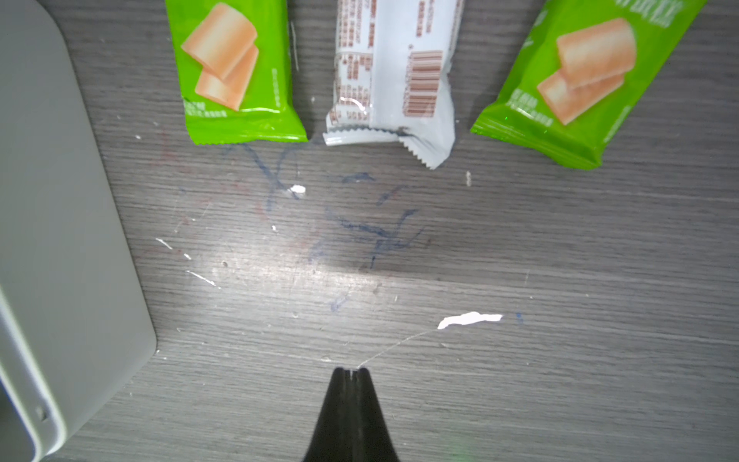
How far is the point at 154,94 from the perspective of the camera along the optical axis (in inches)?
4.64

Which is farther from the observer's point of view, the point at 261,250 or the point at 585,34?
the point at 261,250

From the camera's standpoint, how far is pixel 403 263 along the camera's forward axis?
134 mm

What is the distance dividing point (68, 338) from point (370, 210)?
140 mm

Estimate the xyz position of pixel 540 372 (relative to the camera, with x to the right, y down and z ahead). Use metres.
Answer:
(0.104, 0.075, 0.148)

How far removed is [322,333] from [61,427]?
11.3 centimetres

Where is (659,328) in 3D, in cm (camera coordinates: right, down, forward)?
(15.8, 4.7, 13.6)

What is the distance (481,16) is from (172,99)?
136mm

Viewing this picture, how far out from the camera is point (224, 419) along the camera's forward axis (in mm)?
176

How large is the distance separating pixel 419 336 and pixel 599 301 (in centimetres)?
9.4

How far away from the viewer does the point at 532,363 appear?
14.7 cm

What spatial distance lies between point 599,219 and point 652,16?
0.072 m

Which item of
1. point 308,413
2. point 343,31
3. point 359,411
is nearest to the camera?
point 359,411

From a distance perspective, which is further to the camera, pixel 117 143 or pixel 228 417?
pixel 228 417

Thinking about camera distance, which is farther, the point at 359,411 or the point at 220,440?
the point at 220,440

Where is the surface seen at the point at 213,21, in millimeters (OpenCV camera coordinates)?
(-54, -72, 94)

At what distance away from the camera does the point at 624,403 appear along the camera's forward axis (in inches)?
5.93

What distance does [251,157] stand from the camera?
12.3cm

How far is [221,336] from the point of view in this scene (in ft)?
0.510

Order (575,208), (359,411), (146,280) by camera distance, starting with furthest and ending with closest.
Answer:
(146,280), (575,208), (359,411)

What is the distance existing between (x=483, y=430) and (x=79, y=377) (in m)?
0.215

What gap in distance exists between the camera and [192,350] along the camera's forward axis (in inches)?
6.30

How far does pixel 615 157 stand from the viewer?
0.114 metres
